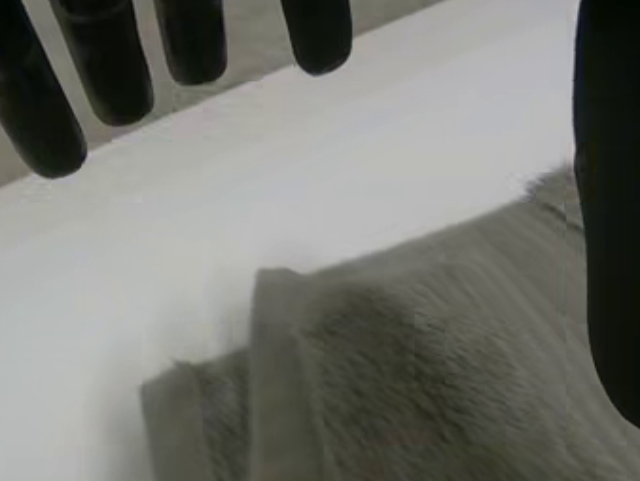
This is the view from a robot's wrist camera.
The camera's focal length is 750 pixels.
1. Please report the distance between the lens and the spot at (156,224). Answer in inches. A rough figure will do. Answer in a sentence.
The z-distance from the camera to the spot at (156,224) is 16 inches.
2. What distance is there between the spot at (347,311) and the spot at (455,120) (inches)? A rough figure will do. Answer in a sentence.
The 3D distance between the spot at (347,311) and the spot at (455,120) comes to 7 inches.
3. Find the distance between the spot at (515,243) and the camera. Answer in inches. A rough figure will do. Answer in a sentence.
Measured from the camera, the spot at (515,243) is 10 inches away.
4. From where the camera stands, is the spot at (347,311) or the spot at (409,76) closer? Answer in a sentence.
From the camera's viewpoint, the closer of the spot at (347,311) and the spot at (409,76) is the spot at (347,311).
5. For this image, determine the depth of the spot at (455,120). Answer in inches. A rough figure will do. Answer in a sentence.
The distance from the camera to the spot at (455,120) is 15 inches.
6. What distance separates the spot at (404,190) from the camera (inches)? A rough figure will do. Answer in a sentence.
Seen from the camera, the spot at (404,190) lies at a depth of 13 inches.
